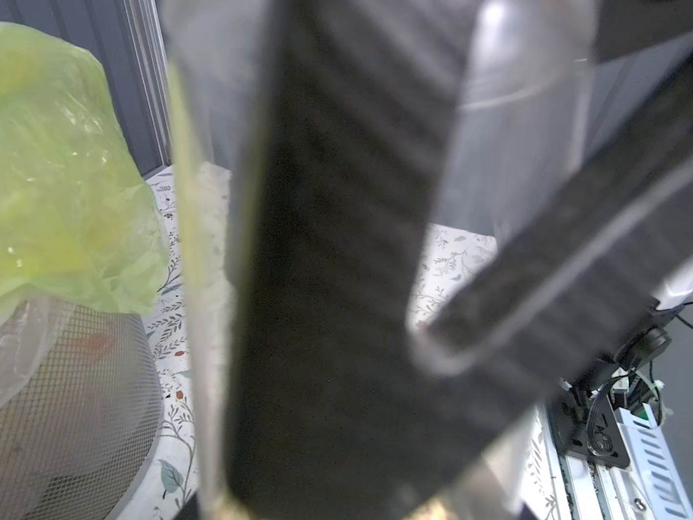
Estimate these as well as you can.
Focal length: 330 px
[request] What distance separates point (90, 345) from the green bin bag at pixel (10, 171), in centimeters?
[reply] 12.8 cm
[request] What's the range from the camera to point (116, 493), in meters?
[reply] 0.271 m
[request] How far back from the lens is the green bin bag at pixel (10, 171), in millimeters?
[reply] 120 mm
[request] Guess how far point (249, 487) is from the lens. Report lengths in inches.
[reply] 2.9 in
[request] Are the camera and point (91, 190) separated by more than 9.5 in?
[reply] No
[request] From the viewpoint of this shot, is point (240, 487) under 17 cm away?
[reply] Yes
